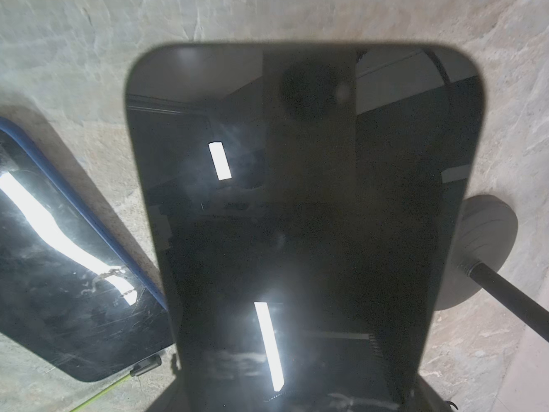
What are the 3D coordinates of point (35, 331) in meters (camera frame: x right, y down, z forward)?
(-0.126, 0.063, 0.157)

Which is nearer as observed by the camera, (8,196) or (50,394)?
(8,196)

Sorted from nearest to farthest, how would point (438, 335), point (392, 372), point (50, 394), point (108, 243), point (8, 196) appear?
point (392, 372) → point (8, 196) → point (108, 243) → point (50, 394) → point (438, 335)

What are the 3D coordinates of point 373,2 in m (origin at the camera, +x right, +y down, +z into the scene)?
(0.048, -0.090, 0.132)

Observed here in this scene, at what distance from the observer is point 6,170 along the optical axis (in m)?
0.121

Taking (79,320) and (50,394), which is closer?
(79,320)

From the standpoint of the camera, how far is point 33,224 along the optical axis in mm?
136

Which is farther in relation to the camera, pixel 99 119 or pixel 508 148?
pixel 508 148

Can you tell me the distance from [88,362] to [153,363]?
3.8cm

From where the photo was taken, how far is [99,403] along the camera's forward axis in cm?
20.6

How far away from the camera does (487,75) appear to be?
0.166 metres

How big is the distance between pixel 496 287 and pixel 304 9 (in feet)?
0.782

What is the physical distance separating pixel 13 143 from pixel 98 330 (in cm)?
10.5

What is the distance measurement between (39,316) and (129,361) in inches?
2.43

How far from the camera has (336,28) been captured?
13.3 centimetres

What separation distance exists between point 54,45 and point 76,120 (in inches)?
1.00

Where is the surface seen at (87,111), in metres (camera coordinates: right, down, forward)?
(-0.076, -0.036, 0.125)

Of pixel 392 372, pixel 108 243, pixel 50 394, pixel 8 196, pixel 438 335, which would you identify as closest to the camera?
pixel 392 372

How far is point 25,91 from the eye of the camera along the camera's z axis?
11.8cm

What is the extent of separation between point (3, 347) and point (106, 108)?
143 millimetres

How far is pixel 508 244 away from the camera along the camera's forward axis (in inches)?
9.25

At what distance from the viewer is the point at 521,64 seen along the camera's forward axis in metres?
0.169

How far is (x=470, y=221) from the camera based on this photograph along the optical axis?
0.688 feet
